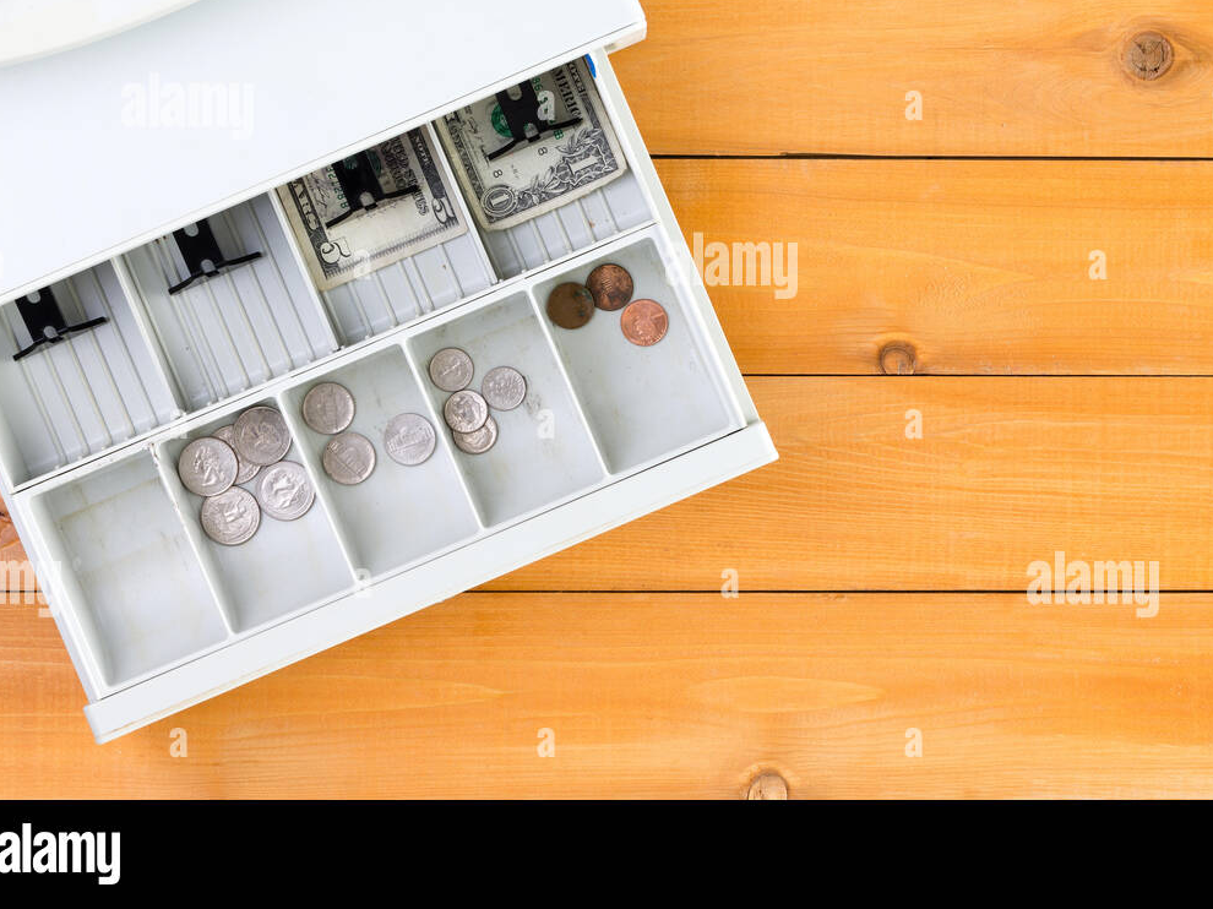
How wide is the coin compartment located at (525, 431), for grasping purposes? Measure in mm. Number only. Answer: 58
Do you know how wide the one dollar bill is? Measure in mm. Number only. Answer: 66
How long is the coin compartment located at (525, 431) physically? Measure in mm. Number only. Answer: 87
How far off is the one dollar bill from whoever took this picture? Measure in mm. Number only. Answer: 580
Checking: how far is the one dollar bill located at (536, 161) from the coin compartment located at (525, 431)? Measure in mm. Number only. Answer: 113
